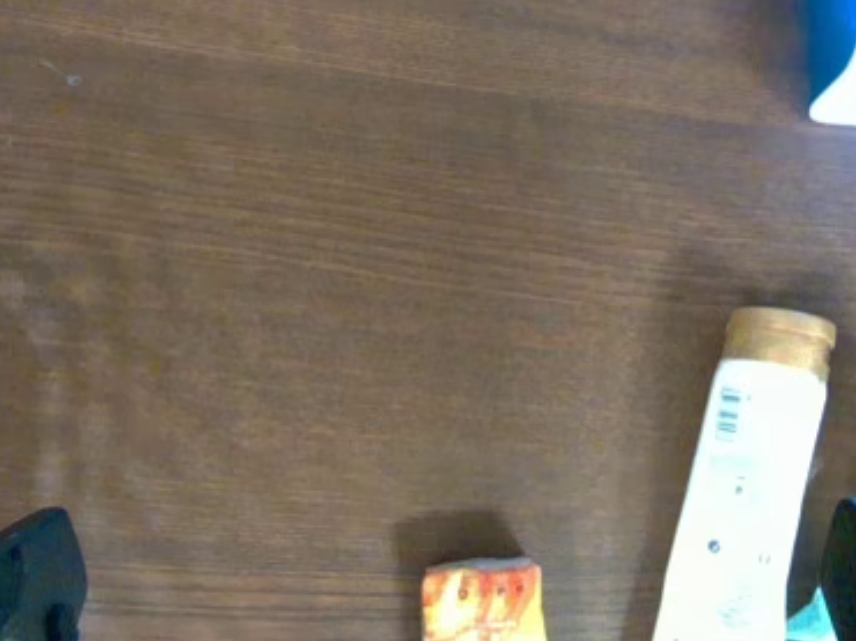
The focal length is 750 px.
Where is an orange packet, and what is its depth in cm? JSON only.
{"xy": [480, 593], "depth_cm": 33.0}
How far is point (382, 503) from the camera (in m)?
0.358
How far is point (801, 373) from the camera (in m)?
0.339
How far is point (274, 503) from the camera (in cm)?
35.3
